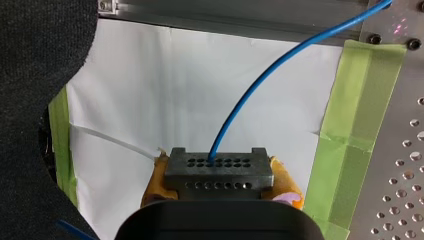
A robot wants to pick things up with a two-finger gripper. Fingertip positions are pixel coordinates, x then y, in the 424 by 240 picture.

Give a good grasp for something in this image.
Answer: [[290, 33], [312, 62]]

